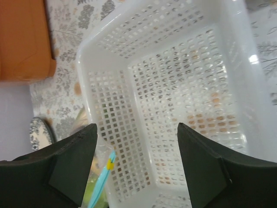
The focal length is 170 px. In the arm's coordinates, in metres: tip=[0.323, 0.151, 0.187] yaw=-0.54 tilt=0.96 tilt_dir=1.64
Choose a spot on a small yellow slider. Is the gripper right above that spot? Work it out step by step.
Small yellow slider: at (110, 165)
Going straight down, the gripper lands at: (204, 107)
Gap right in the image ≈ -0.074 m
Gap up in the image ≈ -0.070 m
Image right, in the arm's axes = (cos(yaw), sin(yaw)) = (cos(-0.54), sin(-0.54)) = (0.858, -0.514)
Image up, in the arm's axes = (-sin(yaw), cos(yaw)) = (0.514, 0.858)
Move = gap right × image right + gap up × image up = -0.074 × (0.858, -0.514) + (-0.070) × (0.514, 0.858) = (-0.099, -0.022) m
New position = tip + move = (0.323, 0.151) + (-0.099, -0.022) = (0.224, 0.129) m
Distance to move = √((-0.099)² + (-0.022)²) = 0.101 m
Lined up (within 0.02 m)? 0.101 ≥ 0.02, so no
